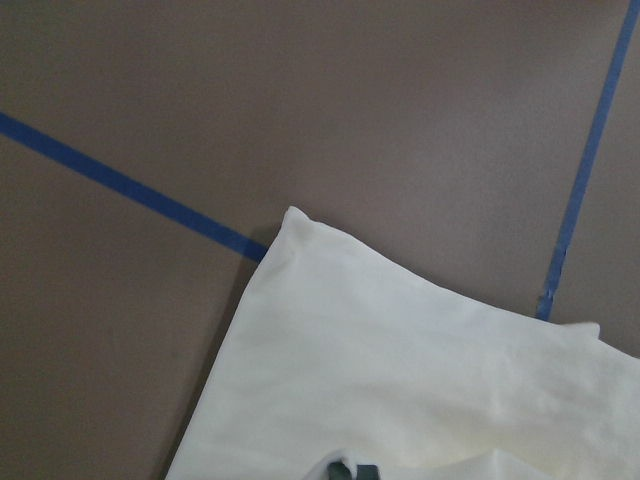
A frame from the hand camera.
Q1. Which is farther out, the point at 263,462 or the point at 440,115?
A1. the point at 440,115

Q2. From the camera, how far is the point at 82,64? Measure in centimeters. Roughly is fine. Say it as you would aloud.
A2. twenty-six centimetres

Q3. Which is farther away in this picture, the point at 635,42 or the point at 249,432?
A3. the point at 635,42

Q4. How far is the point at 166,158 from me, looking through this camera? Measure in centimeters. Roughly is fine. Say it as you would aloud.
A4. twenty-six centimetres

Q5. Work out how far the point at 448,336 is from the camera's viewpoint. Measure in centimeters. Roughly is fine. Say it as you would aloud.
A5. twenty-eight centimetres

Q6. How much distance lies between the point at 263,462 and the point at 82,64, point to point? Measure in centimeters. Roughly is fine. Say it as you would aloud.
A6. twenty-four centimetres

